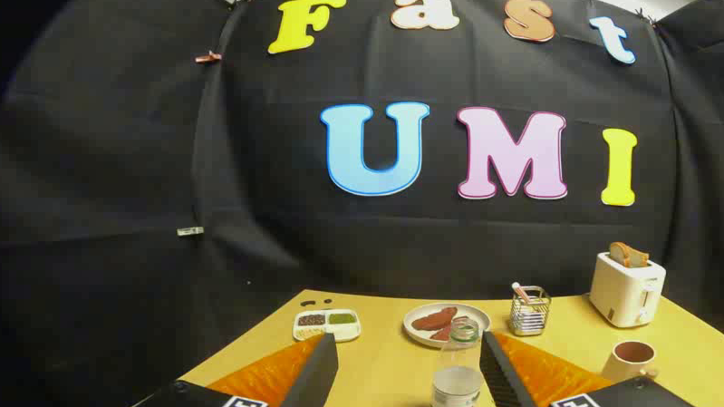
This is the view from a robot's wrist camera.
Pixel (371, 163) is how far from the camera?
about 86.6 cm

The plate near (414, 334) and pixel (231, 107): distance?
about 100.2 cm

Depth of pixel (395, 295) from the viewer?
about 88.3 cm

At which pixel can you see a toaster, and how far away, in centimeters?
(625, 291), 44.8 cm

